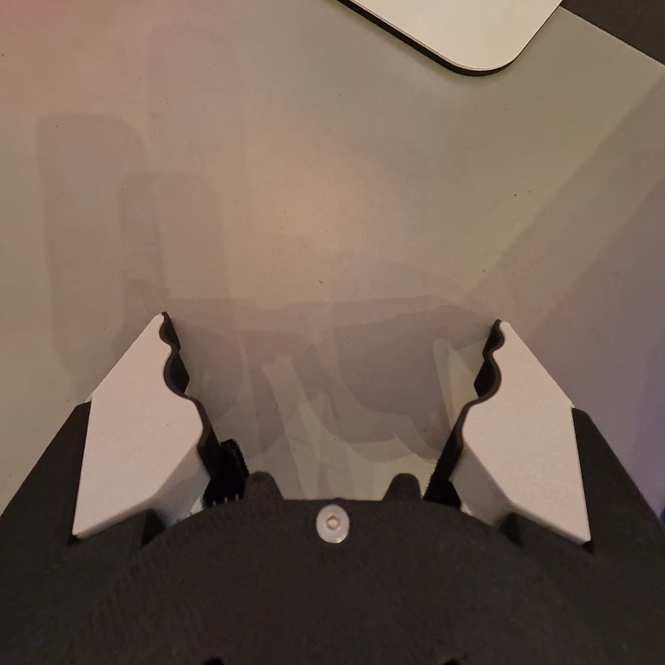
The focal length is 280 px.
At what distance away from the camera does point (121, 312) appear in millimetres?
139

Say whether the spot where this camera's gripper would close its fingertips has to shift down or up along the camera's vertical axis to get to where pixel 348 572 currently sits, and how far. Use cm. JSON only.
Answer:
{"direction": "down", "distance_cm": 5.3}

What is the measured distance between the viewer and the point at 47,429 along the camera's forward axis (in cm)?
12.9

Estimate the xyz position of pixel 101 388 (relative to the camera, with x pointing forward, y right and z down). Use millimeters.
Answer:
(81, -67, 16)

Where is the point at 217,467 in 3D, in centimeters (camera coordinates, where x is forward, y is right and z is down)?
(7.3, -3.0, 3.6)

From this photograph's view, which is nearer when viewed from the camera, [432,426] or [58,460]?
[58,460]

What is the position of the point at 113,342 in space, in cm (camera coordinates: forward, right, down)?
(13.7, -10.7, 0.5)

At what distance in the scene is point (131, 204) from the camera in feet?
0.49

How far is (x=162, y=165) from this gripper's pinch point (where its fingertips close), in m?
0.12

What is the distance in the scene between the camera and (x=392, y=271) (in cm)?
14.4

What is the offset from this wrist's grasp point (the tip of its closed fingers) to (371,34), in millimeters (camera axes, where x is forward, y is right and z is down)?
(16, 24, -164)

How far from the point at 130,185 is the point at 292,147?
90 millimetres

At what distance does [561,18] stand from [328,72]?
149 mm

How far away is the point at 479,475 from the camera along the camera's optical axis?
6.2 cm

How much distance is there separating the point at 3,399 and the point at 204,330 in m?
0.10

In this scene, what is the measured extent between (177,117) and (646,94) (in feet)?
0.89

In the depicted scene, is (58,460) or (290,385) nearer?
(58,460)

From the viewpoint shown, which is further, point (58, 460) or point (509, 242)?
point (509, 242)

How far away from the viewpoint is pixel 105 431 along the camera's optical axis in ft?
0.23

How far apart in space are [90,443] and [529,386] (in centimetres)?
11.9

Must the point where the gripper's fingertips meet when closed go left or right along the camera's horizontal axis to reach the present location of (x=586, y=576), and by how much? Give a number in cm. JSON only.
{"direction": "right", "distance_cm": 4.3}

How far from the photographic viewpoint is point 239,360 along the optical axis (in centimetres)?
13.6

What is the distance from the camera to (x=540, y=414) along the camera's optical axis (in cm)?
7.6

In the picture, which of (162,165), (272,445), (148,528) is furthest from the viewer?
(162,165)

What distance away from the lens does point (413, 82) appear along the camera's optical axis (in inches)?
6.41

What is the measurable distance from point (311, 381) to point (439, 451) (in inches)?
2.68

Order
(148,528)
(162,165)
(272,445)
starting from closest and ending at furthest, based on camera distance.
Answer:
(148,528), (272,445), (162,165)
